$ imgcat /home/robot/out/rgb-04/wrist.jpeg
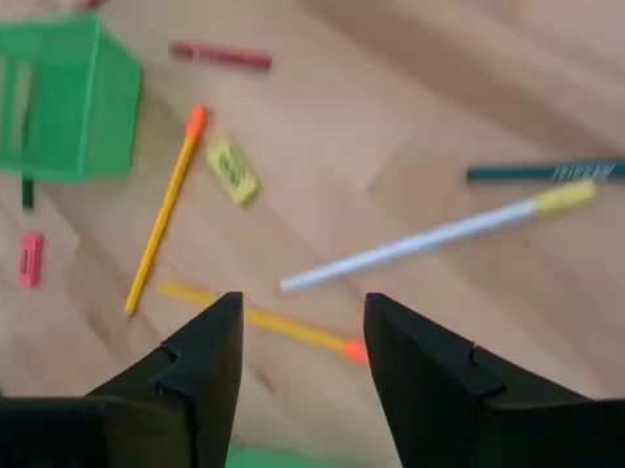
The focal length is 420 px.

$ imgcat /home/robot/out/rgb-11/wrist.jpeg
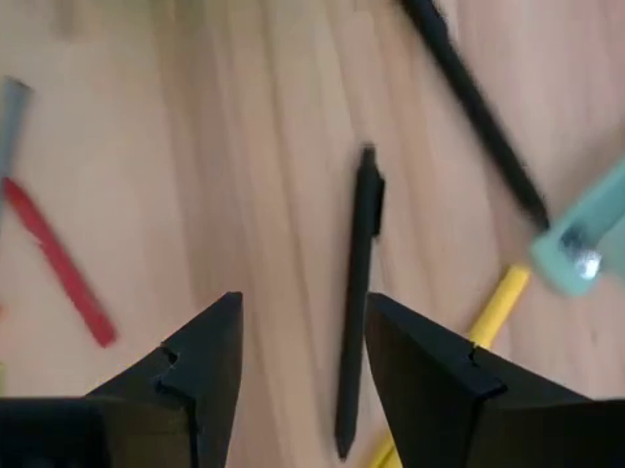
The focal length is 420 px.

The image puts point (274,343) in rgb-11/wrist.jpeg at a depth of 19.6 cm.
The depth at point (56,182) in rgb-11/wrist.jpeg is 18.1 cm.
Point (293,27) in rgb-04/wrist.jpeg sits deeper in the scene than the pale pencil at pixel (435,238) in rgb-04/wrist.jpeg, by 3.6 cm.
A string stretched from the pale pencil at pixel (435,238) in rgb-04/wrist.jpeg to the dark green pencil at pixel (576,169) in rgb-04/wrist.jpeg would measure 7.2 cm.
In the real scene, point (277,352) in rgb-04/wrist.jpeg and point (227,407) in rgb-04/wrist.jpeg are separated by 19.8 cm, point to point.
